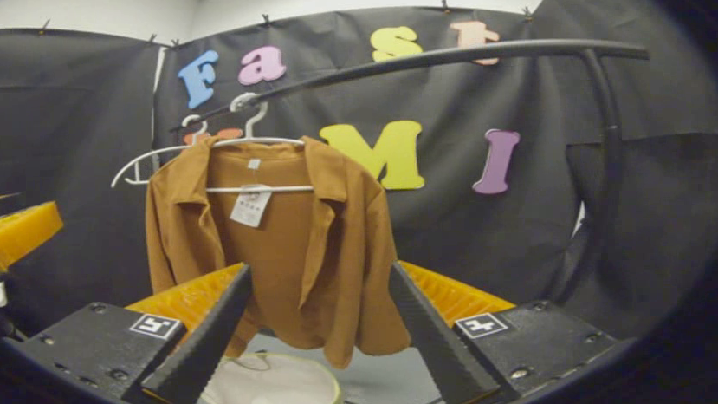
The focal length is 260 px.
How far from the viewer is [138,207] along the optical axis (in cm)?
76.8

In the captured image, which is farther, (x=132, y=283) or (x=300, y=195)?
(x=132, y=283)

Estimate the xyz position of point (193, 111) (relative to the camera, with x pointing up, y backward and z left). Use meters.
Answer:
(0.441, -0.891, 0.694)

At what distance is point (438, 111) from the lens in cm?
76.6

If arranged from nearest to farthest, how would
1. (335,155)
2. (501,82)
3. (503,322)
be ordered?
(503,322) < (335,155) < (501,82)

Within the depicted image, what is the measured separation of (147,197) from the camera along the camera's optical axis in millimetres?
337

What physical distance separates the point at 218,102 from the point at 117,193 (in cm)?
61.7

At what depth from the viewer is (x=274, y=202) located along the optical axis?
0.405 m

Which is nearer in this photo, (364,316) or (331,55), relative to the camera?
(364,316)

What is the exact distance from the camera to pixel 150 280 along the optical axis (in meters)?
0.833

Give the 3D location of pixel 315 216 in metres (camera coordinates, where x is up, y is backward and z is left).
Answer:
(-0.025, -0.394, 0.065)

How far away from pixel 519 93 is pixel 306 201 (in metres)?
0.801

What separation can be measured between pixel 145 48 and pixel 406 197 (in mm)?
1303

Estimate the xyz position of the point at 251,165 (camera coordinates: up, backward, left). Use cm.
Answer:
(6.5, -38.4, 16.7)

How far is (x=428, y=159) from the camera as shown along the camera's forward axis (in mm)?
823

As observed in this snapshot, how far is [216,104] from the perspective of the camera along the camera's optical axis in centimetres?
87.7

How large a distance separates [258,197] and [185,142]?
2.684ft

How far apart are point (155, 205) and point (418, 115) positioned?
0.773 metres

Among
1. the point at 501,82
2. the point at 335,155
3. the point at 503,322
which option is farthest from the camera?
the point at 501,82

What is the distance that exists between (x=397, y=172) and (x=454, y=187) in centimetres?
20.2

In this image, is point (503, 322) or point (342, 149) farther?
point (342, 149)

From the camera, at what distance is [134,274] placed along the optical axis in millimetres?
789

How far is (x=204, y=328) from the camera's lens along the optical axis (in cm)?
7.2
